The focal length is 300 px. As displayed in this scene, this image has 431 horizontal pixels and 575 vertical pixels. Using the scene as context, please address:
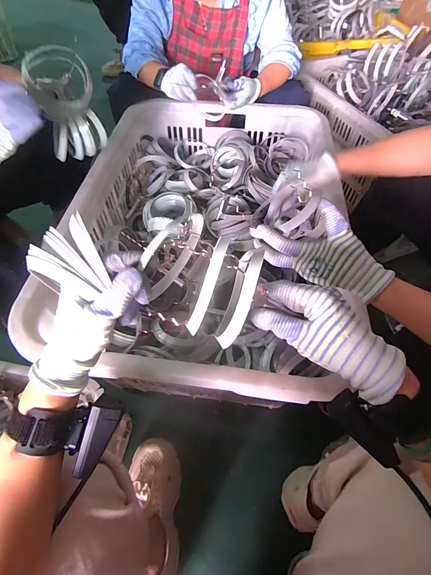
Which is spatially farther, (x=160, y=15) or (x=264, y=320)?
(x=160, y=15)

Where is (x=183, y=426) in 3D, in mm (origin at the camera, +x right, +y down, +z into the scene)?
(-84, 357, 823)

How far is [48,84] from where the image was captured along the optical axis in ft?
1.876

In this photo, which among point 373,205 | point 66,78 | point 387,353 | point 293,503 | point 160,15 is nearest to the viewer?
point 387,353

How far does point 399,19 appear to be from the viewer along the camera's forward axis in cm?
159.4

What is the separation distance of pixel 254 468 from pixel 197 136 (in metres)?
0.979

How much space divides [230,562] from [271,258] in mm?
662

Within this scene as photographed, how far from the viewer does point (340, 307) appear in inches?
11.42

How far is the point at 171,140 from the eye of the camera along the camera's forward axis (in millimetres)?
989

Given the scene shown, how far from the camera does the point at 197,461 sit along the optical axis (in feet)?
2.587

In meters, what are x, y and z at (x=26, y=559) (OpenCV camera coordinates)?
(-0.162, 0.231, 0.278)

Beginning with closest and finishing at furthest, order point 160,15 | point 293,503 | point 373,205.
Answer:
point 293,503 → point 373,205 → point 160,15

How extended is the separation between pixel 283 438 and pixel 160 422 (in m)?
0.314

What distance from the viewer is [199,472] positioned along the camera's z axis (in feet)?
2.553

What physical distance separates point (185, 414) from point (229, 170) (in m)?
0.743

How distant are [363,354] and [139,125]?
91.7 centimetres

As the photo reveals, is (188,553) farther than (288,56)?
No

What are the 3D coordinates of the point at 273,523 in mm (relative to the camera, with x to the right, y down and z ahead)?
(124, 507, 709)

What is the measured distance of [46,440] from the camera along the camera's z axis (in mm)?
272

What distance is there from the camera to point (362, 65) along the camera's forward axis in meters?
1.035

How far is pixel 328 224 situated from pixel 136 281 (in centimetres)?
27.8

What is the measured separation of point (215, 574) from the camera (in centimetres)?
67.6

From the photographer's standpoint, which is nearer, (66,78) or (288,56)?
(66,78)
